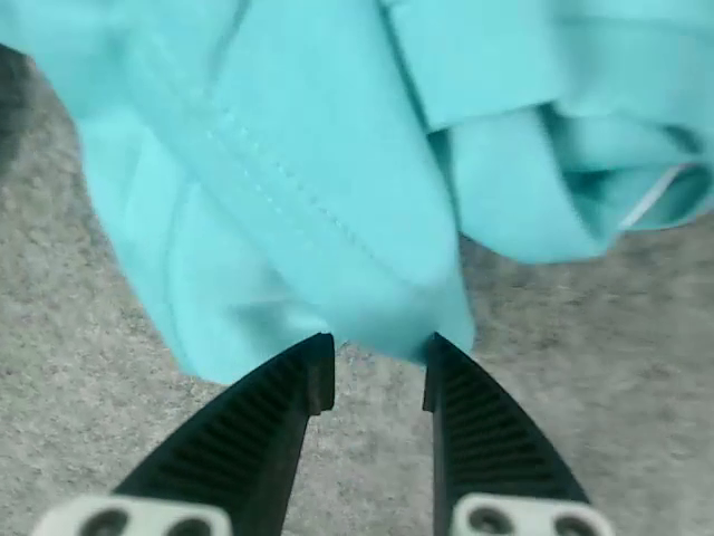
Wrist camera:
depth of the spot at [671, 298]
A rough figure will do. The spot at [671, 298] sits about 0.14 m away.
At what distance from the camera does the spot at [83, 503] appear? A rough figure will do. Approximately 0.07 m.
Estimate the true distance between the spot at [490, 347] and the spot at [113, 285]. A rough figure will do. I'd say 0.11 m.
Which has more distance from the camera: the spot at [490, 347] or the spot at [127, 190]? The spot at [490, 347] lies farther out.
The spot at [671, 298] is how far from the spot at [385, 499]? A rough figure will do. Estimated: 0.12 m.
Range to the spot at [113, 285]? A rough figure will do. 0.15 m or so.
